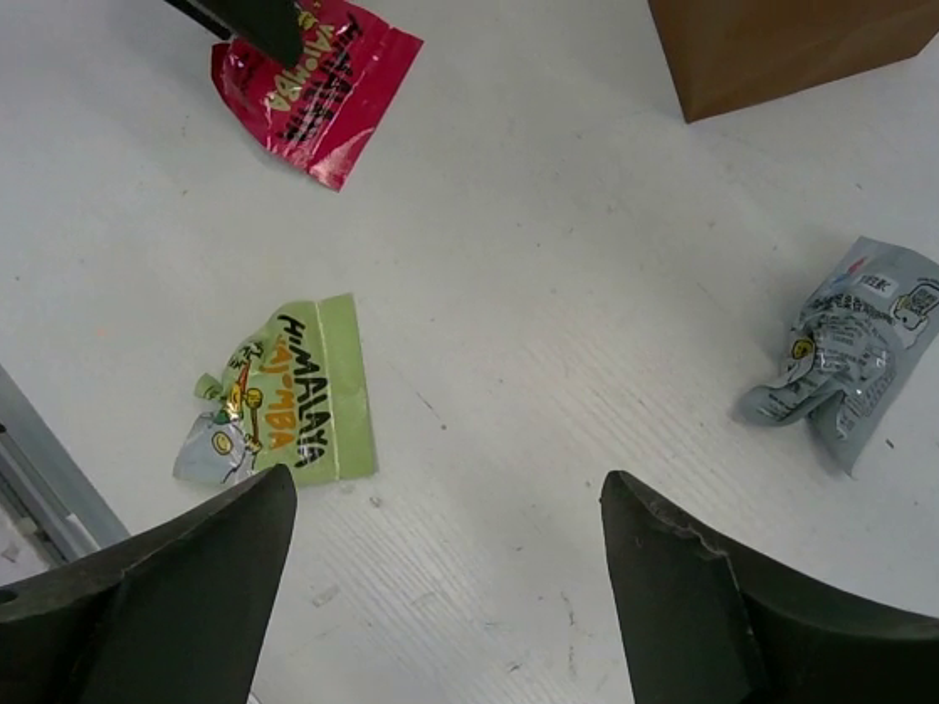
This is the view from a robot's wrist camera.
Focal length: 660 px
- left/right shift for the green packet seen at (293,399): Left by 8 centimeters
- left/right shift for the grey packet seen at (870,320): Right by 17 centimeters
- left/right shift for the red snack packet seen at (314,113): Left by 8 centimeters
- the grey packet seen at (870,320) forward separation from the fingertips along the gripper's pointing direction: 12 centimeters
